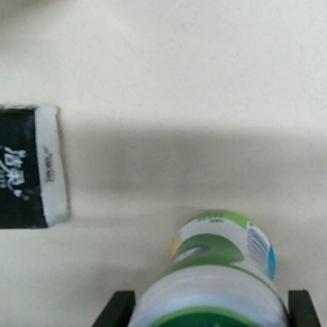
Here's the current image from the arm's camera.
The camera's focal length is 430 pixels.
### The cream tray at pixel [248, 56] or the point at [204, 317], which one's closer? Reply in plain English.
The nearer one is the point at [204, 317].

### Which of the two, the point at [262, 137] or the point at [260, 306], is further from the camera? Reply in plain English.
The more distant is the point at [262, 137].

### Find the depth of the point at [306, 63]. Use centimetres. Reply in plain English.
Its depth is about 19.1 centimeters.

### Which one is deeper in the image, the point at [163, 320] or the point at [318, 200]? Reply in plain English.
I'd go with the point at [318, 200].

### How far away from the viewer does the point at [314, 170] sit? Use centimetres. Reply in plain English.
Somewhere near 20.1 centimeters.

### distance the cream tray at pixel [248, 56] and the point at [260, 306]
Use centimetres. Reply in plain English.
Just about 11.6 centimeters.

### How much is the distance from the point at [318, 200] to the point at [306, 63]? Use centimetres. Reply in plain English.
About 6.7 centimeters, straight-line.

